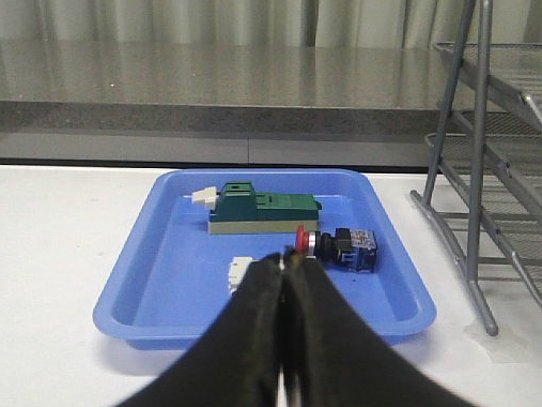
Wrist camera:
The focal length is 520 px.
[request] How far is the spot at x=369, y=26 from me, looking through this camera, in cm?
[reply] approx. 121.8 cm
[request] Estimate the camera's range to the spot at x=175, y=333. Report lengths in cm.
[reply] approx. 38.7 cm
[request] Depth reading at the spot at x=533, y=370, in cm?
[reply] approx. 39.6 cm
